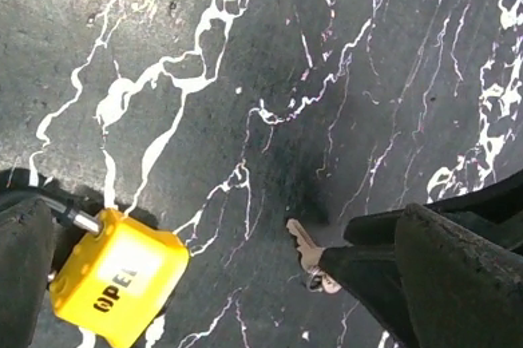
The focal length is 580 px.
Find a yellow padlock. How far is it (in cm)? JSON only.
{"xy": [126, 265], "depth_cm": 22.0}
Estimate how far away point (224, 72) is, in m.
0.254
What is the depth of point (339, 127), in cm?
29.9
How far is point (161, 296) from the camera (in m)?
0.228
